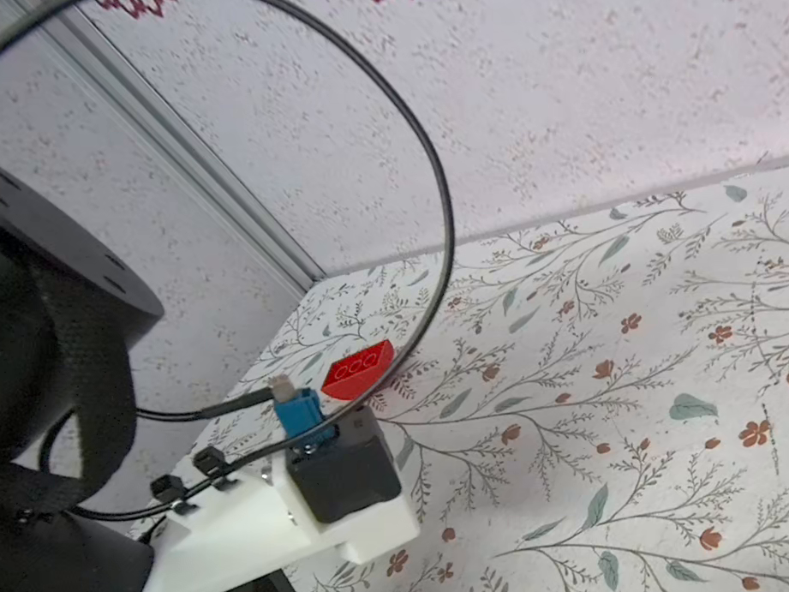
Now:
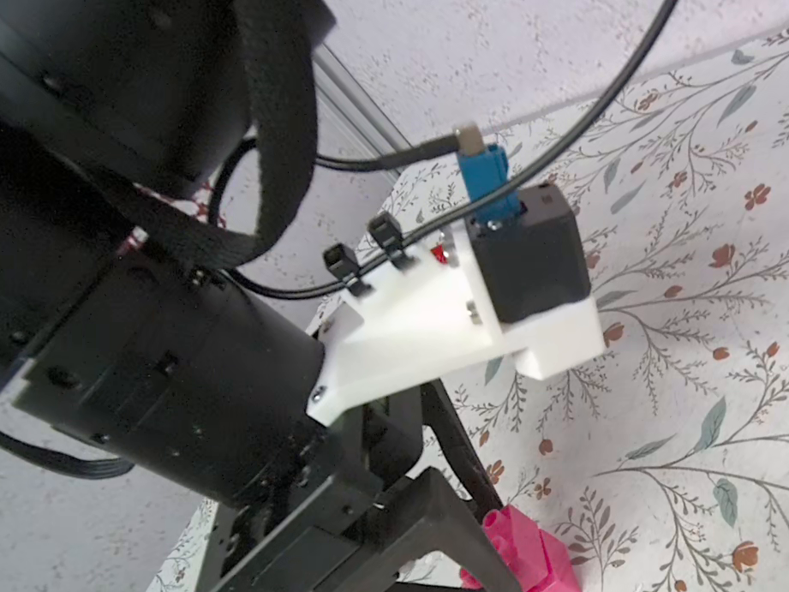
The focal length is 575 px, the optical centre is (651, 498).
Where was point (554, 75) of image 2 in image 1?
[458, 216]
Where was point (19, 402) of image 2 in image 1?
moved
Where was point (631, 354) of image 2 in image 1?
[527, 450]
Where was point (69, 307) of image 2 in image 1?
moved
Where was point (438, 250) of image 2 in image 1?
moved
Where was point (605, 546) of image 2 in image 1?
out of view
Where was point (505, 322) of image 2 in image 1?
moved
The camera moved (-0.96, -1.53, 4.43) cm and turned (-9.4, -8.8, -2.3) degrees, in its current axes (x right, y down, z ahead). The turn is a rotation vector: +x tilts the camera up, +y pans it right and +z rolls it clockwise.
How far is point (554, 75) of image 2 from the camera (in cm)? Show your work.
Match in image 1: (458, 216)
Lens distortion: small, but non-square pixels can throw off triangulation
Depth ≈ 53.8 cm
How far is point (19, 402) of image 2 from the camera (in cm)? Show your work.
Match in image 1: it moved, so can't triangulate
Depth ≈ 13.7 cm
